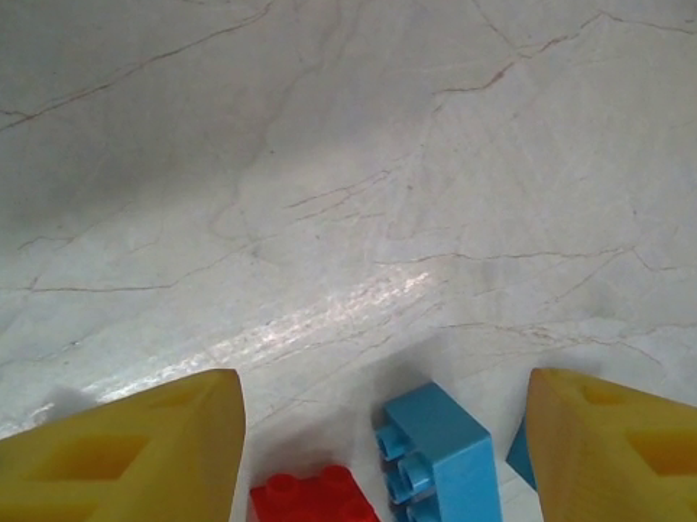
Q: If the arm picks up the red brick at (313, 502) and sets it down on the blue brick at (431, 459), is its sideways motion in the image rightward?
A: Yes
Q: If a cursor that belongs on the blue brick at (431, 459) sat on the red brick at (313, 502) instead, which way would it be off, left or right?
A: Left
